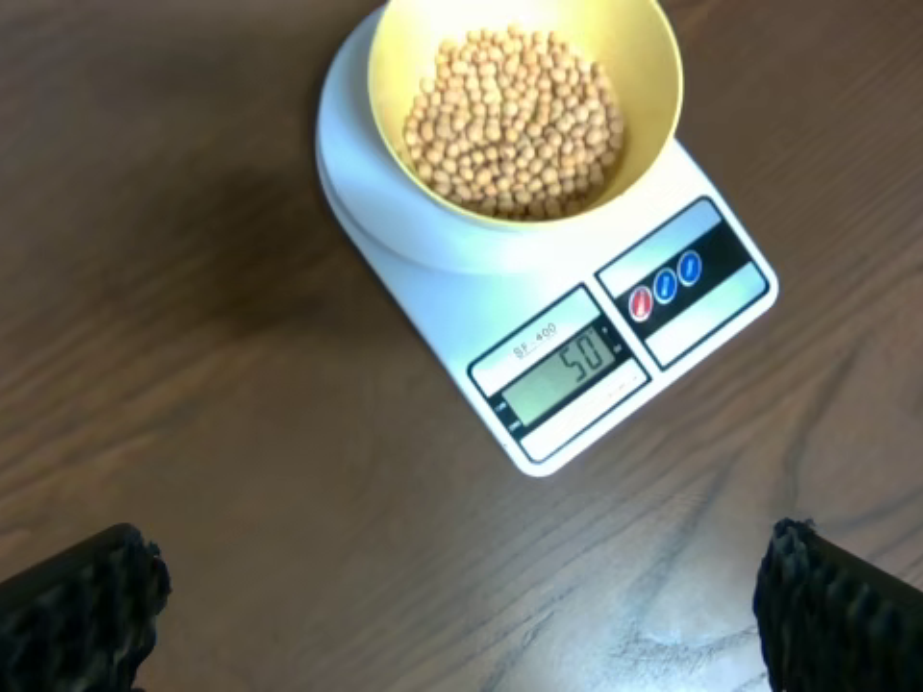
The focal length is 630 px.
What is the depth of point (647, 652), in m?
0.285
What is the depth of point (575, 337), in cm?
28.4
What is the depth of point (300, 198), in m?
0.314
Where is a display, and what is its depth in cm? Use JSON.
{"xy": [562, 362], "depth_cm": 28.3}
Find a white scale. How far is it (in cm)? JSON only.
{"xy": [691, 316], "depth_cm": 28.9}
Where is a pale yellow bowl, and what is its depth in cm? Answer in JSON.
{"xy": [523, 112], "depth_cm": 27.0}
